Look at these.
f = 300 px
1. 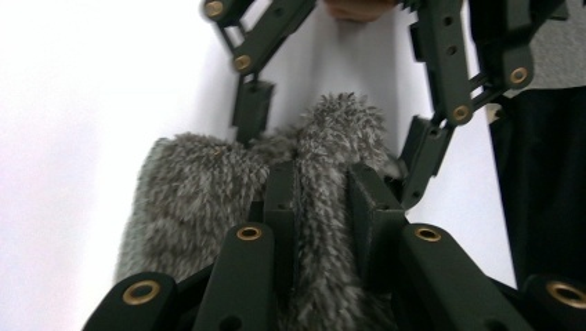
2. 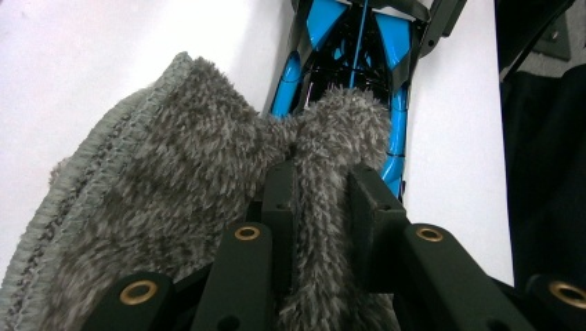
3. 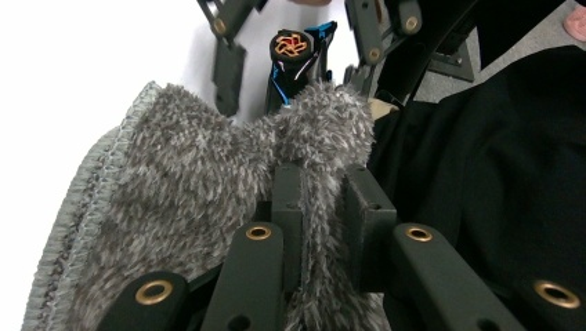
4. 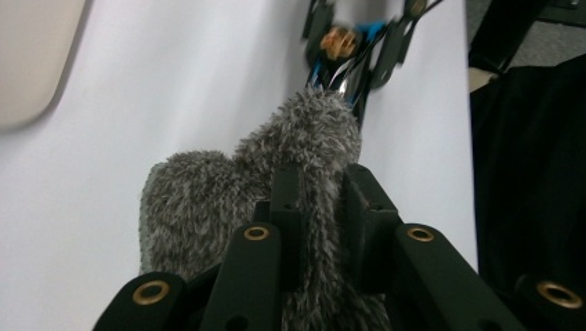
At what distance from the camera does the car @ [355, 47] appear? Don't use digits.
One hundred fifty-four millimetres.

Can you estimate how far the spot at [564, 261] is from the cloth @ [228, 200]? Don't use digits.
Two hundred fifty-one millimetres.

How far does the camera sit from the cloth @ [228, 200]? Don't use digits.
Ninety-six millimetres.

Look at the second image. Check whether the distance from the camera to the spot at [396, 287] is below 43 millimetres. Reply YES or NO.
NO.

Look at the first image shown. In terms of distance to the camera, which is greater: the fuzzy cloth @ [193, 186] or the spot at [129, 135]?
The spot at [129, 135].

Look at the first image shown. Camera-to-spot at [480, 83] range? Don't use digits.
One hundred fourteen millimetres.

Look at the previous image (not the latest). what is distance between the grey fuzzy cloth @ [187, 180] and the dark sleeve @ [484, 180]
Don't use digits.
Two hundred fifty millimetres.

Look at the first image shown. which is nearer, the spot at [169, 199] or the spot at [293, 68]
The spot at [169, 199].

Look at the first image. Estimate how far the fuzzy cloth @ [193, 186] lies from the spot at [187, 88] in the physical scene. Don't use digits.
One hundred three millimetres.

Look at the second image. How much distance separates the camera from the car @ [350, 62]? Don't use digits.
One hundred forty-six millimetres.

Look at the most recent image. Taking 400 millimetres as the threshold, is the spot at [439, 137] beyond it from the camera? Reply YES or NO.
NO.

